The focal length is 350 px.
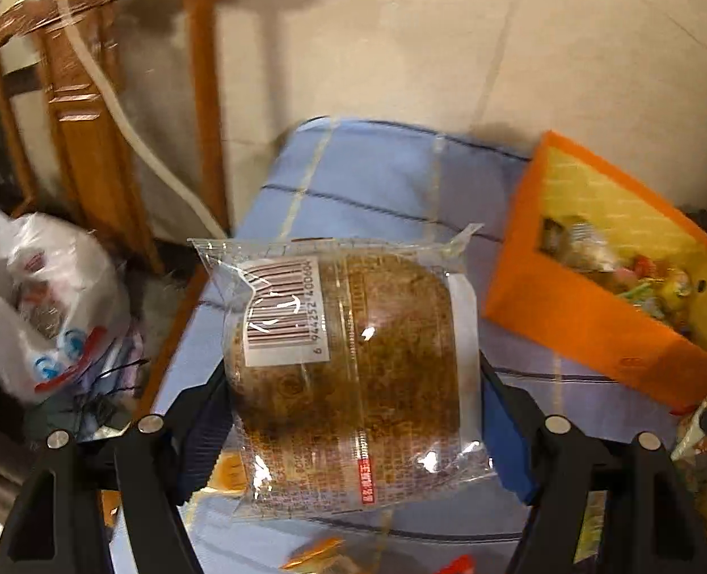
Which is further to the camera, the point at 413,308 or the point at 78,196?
the point at 78,196

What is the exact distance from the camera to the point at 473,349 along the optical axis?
0.324 ft

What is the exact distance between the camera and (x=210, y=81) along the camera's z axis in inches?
11.24

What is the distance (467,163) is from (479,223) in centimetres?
11.0

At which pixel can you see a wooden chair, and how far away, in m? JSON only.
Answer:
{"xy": [92, 119], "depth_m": 0.346}

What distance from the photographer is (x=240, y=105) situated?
1.534 feet

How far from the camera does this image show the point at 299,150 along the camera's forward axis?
420 millimetres

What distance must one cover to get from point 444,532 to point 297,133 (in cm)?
48.5

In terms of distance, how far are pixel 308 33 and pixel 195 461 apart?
0.459 meters

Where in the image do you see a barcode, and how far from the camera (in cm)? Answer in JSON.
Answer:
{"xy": [287, 314], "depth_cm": 9.6}

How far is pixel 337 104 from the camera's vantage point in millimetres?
436

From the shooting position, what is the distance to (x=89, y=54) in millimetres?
264

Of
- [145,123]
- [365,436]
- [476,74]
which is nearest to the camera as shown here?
[365,436]

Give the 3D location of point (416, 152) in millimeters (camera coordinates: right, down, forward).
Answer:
(83, -174, 426)

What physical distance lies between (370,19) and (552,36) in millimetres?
218

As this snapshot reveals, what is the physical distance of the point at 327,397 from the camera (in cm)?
9.5

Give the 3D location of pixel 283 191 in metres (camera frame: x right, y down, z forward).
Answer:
(-0.080, -0.108, 0.383)

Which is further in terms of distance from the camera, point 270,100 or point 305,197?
point 270,100

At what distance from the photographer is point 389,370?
96 mm
